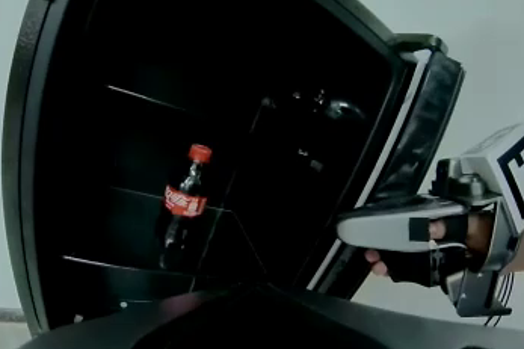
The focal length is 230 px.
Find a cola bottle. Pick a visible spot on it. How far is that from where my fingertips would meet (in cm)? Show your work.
Where the fingertips would meet: at (272, 272), depth ≈ 11.0 cm
Cola bottle: at (186, 200), depth ≈ 30.2 cm
Forward = object depth - fingertip depth = 30.2 - 11.0 = 19.2 cm
Right of the fingertips ≈ -10.4 cm
Down from the fingertips ≈ -0.8 cm
Distance = √(forward² + right² + down²) = √(19.2² + (-10.4)² + (-0.8)²) = 21.9 cm
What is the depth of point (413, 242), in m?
0.136
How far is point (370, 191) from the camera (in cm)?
25.2
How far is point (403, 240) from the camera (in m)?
0.139
